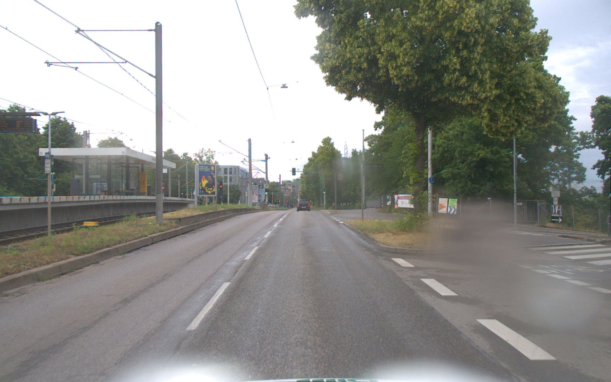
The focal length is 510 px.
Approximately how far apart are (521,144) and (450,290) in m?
30.6

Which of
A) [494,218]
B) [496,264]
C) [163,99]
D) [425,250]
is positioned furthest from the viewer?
[494,218]

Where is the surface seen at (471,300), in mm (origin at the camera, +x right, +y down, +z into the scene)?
(2265, 1505, 7219)

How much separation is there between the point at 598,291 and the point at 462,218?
2675 centimetres

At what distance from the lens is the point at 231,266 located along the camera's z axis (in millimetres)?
10598

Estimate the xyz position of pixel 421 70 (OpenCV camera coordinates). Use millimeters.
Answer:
(3391, -3421, 15709)

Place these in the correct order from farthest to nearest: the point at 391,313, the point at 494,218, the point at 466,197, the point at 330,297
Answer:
the point at 466,197 → the point at 494,218 → the point at 330,297 → the point at 391,313

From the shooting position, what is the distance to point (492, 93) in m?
14.7

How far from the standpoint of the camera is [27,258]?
9.59 metres

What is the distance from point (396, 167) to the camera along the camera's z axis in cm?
3923

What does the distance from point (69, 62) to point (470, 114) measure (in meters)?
14.6

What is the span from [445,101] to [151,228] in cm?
1056

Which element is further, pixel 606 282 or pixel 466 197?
pixel 466 197

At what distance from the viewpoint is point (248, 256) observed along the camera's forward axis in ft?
39.3

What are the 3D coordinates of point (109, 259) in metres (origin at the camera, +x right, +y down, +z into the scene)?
(-4.55, 1.55, 11.66)

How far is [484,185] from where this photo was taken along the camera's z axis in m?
35.0

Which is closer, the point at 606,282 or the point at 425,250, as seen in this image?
the point at 606,282

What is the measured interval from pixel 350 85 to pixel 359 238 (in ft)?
15.7

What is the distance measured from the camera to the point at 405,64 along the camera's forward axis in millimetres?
14552

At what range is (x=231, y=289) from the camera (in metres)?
7.89

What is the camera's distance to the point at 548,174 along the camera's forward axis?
44.1 m

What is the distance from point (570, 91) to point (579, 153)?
33.7 meters
